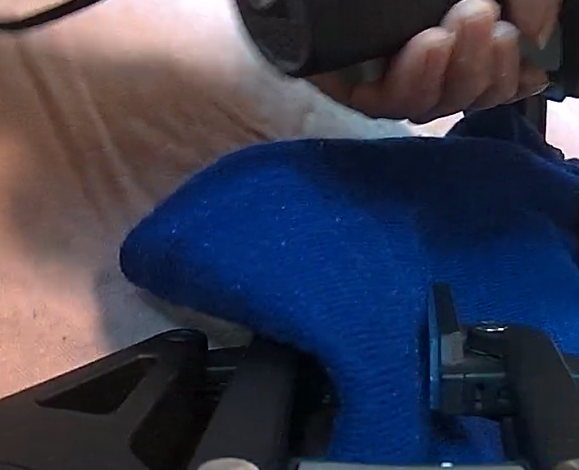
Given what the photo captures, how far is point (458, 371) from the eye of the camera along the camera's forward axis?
0.294ft

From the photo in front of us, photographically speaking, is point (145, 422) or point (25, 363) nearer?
point (145, 422)

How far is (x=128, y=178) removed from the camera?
0.190 meters

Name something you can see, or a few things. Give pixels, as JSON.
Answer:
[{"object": "black cable", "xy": [86, 1]}]

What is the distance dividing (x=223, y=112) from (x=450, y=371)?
0.566ft

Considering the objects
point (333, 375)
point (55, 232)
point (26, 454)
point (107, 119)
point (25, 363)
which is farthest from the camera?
point (107, 119)

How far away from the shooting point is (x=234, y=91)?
0.828ft

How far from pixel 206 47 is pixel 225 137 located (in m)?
0.054

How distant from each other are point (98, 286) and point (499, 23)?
130 millimetres

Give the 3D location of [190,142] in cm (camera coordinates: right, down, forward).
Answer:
(-3.6, -3.2, 21.7)

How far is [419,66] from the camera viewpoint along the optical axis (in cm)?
14.8

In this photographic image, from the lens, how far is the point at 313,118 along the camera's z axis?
27.7 centimetres

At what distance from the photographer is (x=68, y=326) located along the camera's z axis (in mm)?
149

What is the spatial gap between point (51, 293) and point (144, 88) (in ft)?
0.318

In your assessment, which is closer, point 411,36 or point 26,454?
point 26,454

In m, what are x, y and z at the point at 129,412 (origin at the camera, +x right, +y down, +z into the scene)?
(-0.020, 0.022, 0.072)

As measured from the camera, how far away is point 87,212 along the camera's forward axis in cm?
17.3

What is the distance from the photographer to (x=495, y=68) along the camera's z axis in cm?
15.4
